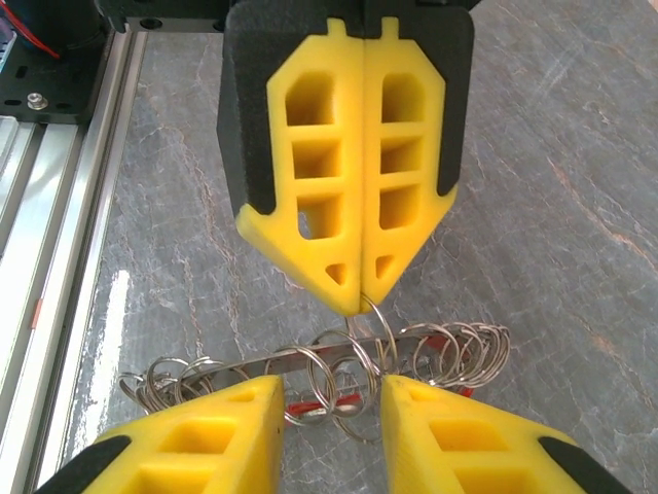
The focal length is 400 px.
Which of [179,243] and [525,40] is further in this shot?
[525,40]

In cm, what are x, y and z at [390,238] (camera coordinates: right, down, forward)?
(1.4, -0.1, 9.7)

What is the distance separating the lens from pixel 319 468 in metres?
0.227

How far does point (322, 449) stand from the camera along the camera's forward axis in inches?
9.14

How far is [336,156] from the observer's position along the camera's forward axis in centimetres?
8.8

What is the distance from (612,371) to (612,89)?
36.2 cm

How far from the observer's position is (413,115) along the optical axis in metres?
0.094

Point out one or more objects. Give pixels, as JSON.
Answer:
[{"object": "keyring", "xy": [293, 361]}]

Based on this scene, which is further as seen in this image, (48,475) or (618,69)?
(618,69)

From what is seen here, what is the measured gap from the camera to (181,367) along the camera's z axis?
241 mm

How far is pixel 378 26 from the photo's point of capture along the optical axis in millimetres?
81

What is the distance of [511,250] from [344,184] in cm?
28.2

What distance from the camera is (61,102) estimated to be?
31.3 centimetres

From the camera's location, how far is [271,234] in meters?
0.085

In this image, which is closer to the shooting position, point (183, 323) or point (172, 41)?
point (183, 323)

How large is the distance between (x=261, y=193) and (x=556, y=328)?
29.3 centimetres

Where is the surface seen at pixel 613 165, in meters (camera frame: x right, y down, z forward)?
(0.286, -0.080, 0.407)
